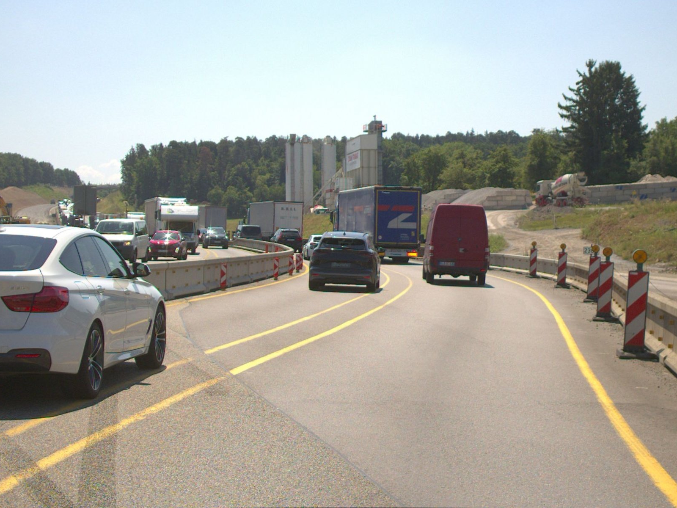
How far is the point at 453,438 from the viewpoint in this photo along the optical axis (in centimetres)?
1086

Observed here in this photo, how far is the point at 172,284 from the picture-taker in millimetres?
30089

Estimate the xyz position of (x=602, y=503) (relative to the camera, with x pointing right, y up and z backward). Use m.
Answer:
(1.56, -1.46, -8.57)

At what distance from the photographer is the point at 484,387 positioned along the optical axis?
48.4ft

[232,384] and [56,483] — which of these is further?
[232,384]

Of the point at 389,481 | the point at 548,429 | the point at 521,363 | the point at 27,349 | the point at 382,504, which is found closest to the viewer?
the point at 382,504

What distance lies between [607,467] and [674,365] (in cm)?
909

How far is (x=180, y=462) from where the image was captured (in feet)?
31.1

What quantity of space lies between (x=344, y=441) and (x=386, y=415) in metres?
1.68

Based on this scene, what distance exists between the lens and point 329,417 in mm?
11790

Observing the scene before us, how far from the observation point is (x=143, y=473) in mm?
8929

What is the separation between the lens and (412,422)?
11603mm

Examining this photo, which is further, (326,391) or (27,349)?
(326,391)

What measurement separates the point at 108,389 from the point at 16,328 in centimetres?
258

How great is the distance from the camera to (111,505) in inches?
309

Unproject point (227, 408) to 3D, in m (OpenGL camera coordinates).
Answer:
(-0.93, -1.28, -12.15)

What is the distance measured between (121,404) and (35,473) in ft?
11.5

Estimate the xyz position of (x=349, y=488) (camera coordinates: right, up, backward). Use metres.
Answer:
(0.07, -1.38, -8.56)

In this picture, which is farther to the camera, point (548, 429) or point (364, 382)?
point (364, 382)

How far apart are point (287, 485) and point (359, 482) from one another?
448 mm

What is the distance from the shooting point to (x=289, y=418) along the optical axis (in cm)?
1165

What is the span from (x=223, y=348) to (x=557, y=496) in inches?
387

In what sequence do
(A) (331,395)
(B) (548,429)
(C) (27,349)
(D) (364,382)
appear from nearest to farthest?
(C) (27,349) → (B) (548,429) → (A) (331,395) → (D) (364,382)
